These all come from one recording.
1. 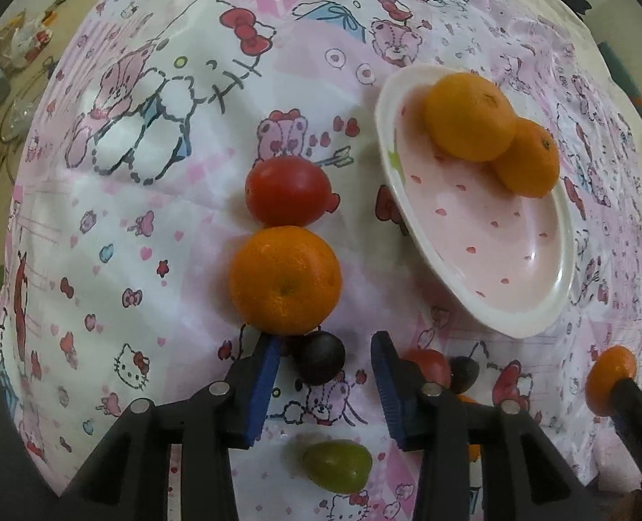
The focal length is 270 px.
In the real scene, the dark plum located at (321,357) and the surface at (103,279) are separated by 0.099m, point to point.
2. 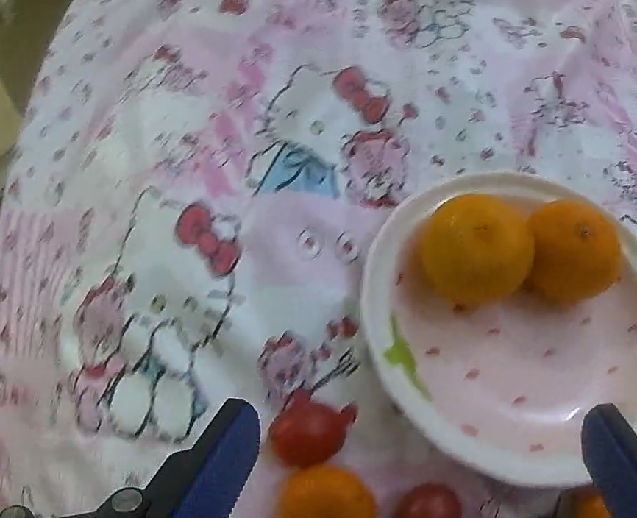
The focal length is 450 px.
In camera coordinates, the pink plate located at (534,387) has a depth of 0.225m.
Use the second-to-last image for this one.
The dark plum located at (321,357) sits 0.109m from the camera.
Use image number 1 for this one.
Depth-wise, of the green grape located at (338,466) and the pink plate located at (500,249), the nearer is the green grape.
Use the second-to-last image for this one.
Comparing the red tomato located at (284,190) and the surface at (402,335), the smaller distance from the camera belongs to the red tomato located at (284,190).
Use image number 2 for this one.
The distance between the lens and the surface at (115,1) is 0.315m.
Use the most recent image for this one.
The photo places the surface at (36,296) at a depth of 0.269m.
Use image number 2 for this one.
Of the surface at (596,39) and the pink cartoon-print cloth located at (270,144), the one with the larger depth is the surface at (596,39).
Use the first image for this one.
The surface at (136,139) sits 0.097m from the camera.
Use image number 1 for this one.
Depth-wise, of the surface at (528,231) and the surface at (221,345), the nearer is the surface at (221,345).
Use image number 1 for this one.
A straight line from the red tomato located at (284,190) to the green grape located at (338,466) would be 0.121m long.
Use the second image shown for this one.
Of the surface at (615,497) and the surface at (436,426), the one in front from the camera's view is the surface at (615,497).
